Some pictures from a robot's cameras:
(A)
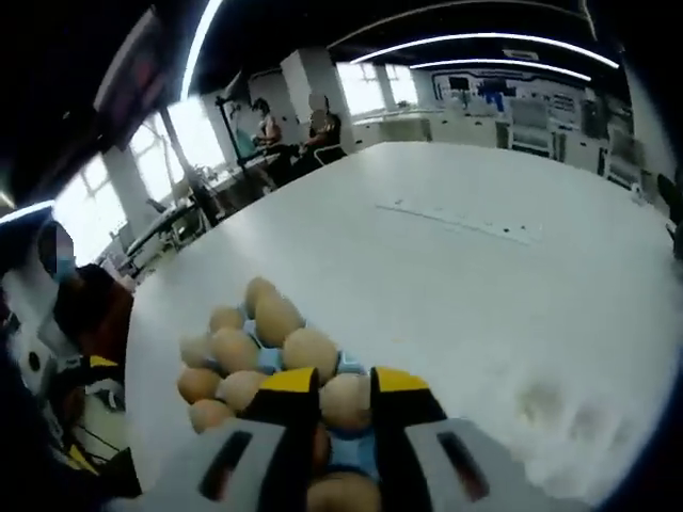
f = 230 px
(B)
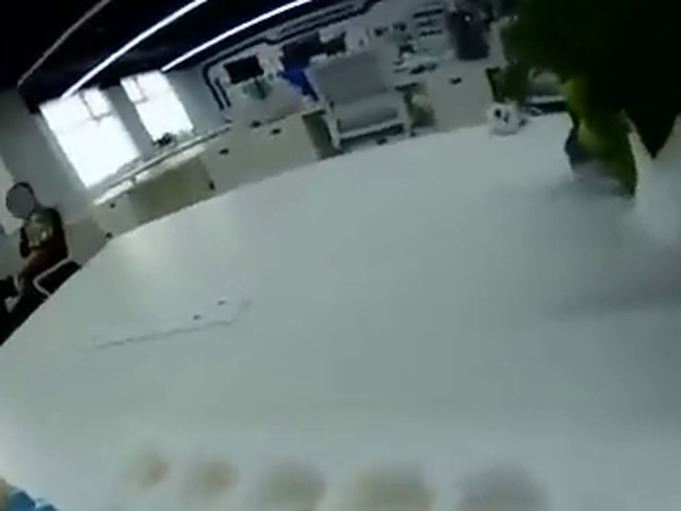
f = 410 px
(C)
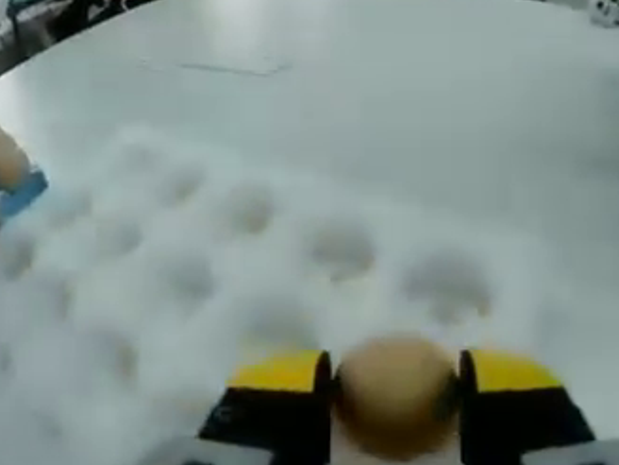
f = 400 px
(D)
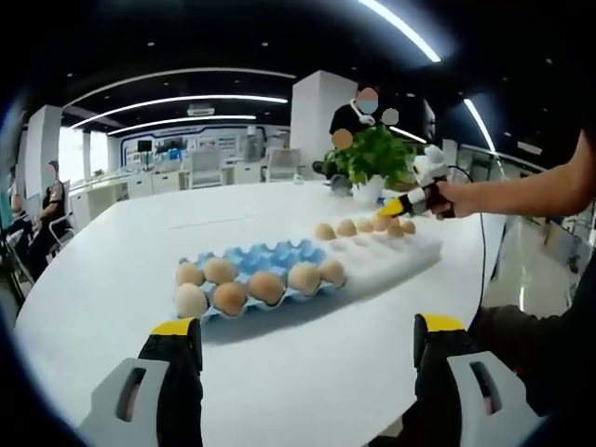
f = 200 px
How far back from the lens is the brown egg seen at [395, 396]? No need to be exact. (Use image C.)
0.10 m
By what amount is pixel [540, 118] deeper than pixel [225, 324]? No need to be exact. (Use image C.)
0.14 m
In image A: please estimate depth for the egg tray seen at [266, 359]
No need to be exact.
0.16 m
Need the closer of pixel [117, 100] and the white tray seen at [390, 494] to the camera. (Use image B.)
The white tray seen at [390, 494]
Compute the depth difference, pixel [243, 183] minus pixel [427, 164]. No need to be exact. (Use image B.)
2.10 m
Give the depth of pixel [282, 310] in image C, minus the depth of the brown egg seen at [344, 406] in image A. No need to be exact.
0.05 m
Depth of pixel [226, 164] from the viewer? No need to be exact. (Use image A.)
3.71 m
